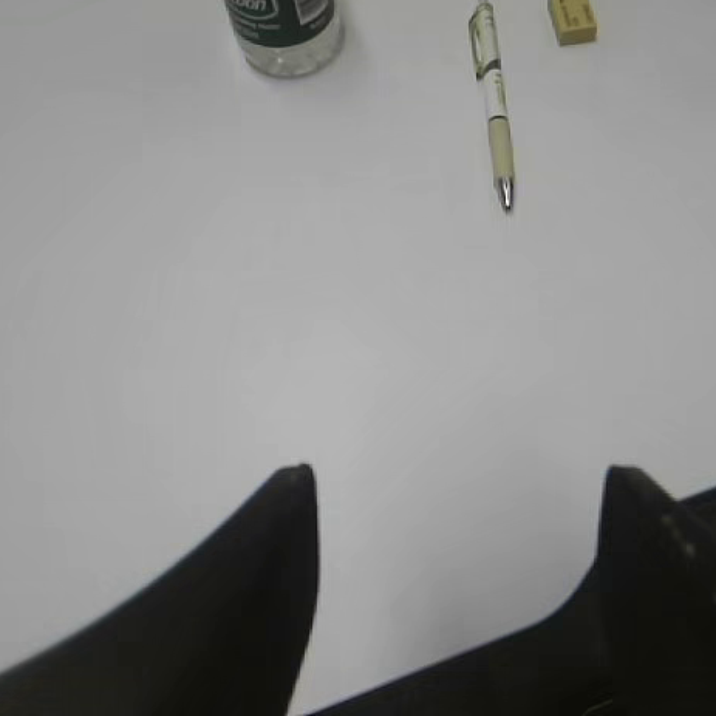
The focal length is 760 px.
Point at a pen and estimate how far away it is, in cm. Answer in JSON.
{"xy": [481, 23], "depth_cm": 43.4}
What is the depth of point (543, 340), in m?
0.36
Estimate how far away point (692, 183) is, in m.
0.39
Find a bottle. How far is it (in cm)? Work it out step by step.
Pixel: (282, 13)
Opposite edges: (232, 25), (340, 25)
Size in the image = 340 - 232 = 108 px
Actual size ≈ 5.8 cm
Distance from the camera = focal length · actual size / size in the image = 760 · 5.8 / 108 = 40.8 cm
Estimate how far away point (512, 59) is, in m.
0.43
